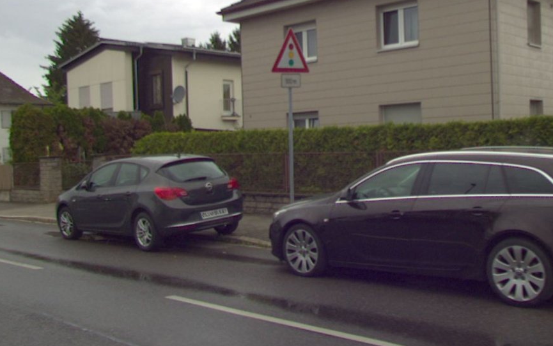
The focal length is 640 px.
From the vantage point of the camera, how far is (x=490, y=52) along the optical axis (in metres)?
16.0

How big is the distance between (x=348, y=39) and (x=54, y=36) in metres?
66.6

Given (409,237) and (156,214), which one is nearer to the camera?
(409,237)

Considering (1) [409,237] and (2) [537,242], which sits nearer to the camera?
(2) [537,242]

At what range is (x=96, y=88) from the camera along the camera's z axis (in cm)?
3692

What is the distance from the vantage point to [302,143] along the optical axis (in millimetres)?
13557

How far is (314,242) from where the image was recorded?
25.6ft

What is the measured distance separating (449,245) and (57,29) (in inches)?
3085

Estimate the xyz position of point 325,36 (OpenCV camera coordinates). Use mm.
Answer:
(1578, -4212, 19951)

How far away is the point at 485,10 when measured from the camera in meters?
16.0

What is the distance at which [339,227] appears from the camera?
740 centimetres

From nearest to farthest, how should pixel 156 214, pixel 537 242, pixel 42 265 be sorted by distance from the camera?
pixel 537 242 < pixel 156 214 < pixel 42 265

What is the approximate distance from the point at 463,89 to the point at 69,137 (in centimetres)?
1375

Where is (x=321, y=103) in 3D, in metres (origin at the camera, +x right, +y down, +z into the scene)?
(1.47, -2.15, 20.11)

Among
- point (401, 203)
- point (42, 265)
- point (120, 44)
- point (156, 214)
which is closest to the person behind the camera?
point (401, 203)

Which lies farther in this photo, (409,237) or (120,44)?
(120,44)

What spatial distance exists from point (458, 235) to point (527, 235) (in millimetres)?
676

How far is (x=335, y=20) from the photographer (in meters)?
19.6

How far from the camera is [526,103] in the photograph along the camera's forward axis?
17.5 metres

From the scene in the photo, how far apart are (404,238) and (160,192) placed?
4.65 meters

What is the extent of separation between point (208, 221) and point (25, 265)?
13982mm

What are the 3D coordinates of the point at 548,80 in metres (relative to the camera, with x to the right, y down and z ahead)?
(8.15, -2.70, 18.56)

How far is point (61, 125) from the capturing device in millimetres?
22801
